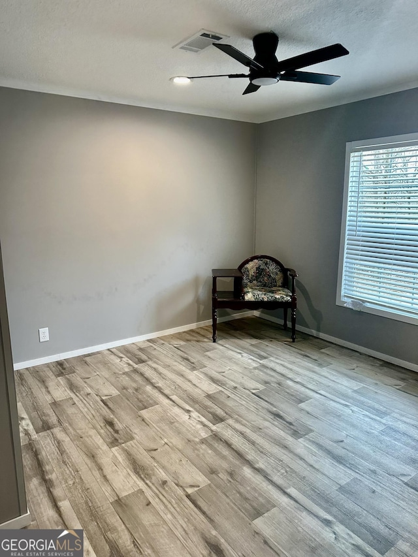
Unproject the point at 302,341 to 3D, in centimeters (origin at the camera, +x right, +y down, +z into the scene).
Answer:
(102, 69, 418)

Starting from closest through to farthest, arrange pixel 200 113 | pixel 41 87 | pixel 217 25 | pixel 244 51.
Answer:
pixel 217 25
pixel 244 51
pixel 41 87
pixel 200 113

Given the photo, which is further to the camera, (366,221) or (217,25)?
(366,221)

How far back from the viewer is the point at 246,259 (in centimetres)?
476

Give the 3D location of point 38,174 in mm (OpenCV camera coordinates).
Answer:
(-1495, -909, 3350)

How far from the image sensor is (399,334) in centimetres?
354

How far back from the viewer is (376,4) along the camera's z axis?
1.93 metres

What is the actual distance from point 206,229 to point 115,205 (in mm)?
1150

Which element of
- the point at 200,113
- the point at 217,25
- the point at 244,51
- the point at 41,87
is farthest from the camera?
the point at 200,113

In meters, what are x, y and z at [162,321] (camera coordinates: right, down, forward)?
(-0.52, 0.49, 4.34)

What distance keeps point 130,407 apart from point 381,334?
244 cm

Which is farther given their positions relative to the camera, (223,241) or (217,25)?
(223,241)

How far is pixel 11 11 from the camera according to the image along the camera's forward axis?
1.97 metres

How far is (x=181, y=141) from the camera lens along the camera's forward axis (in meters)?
4.16

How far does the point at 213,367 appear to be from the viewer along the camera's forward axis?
3.54m

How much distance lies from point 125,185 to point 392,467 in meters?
3.22

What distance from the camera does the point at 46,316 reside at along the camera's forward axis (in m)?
3.55

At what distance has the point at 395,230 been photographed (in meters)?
3.49

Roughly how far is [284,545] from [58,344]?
2.70m

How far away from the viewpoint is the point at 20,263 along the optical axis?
336cm

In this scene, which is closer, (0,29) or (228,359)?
(0,29)

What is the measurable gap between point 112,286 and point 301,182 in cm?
237

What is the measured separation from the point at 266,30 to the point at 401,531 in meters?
2.73
